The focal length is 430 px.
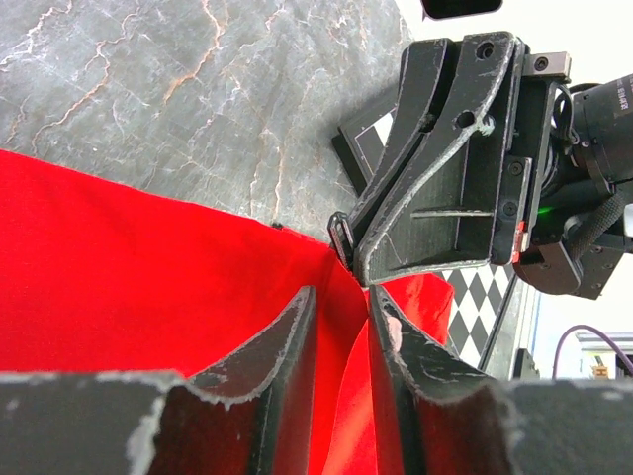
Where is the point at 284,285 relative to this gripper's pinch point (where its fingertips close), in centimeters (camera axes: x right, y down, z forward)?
(-3.0, 1.3, 14.2)

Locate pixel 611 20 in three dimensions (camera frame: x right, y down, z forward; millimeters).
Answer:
(332, -244, 454)

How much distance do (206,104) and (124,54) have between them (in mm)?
54

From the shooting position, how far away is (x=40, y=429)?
0.107 feet

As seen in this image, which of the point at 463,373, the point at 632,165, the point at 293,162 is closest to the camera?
the point at 463,373

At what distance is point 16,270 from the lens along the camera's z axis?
0.189 metres

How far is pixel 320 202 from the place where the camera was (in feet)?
1.148

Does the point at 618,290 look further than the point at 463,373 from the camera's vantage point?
Yes

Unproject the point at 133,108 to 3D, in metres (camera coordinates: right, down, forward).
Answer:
(-0.104, -0.073, 0.250)

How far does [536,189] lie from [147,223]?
19.8 cm

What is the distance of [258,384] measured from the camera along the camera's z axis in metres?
0.069

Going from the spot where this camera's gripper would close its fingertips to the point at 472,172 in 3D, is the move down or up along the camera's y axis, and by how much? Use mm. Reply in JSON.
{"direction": "up", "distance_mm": 48}

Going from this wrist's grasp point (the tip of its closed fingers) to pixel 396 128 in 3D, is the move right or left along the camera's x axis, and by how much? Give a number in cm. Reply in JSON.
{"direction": "right", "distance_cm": 2.6}

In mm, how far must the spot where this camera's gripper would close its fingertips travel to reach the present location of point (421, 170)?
57

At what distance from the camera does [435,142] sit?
169mm

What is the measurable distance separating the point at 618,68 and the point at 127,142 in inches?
21.50

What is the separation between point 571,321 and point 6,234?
87.3 centimetres

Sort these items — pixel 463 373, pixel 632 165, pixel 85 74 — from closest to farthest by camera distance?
pixel 463 373, pixel 632 165, pixel 85 74

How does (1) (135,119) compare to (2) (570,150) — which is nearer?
(2) (570,150)

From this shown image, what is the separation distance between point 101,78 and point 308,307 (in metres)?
0.197

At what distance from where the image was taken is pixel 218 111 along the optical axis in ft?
0.958

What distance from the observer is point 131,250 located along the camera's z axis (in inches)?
9.01

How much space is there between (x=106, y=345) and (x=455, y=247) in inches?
6.68

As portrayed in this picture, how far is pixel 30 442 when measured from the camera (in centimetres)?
3.2

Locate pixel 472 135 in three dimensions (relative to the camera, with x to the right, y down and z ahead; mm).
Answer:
(69, -45, 183)

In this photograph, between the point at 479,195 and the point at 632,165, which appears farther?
the point at 632,165

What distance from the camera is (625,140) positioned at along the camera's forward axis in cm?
20.9
